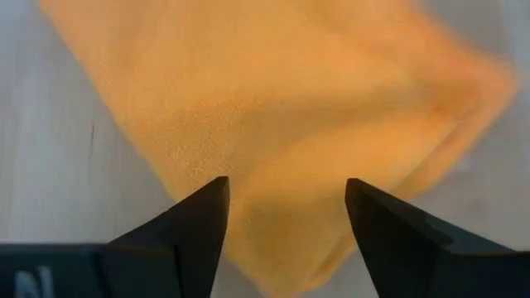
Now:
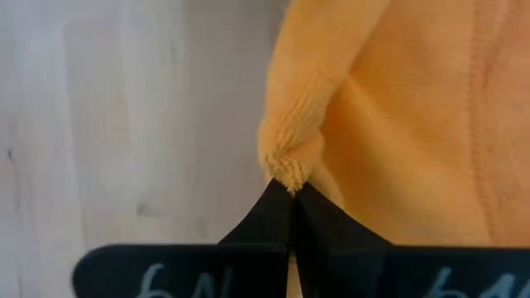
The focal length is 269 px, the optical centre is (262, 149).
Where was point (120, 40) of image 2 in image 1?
[14, 99]
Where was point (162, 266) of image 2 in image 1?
on the gripper
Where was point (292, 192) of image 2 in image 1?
on the gripper
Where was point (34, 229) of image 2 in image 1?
out of view
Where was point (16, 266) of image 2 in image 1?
out of view
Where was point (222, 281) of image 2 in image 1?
on the gripper
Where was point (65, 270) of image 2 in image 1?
out of view
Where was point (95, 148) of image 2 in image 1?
out of view
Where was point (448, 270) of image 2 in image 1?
on the gripper
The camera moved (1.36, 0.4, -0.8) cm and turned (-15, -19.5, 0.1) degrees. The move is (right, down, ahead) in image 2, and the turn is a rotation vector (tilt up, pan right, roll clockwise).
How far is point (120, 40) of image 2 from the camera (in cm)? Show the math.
Same point in image 1: (14, 99)
Lens distortion: small
Corrected for the turn = (14, 99) rotated by (15, 19.5, -0.1) degrees = (136, 40)
Parallax in x = 136 - 120 = 16 px
Pixels from centre = 136 - 262 = -126 px
Depth = (focal length * move right - pixels from centre * move ahead) / parallax = (269 * 1.36 - (-126) * (-0.8)) / 16 = (365.84 - 100.8) / 16 = 265.04 / 16 = 16.6 cm
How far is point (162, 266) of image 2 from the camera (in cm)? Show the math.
Same point in image 1: it moves with the camera, so can't triangulate
Estimated depth ≈ 3.6 cm
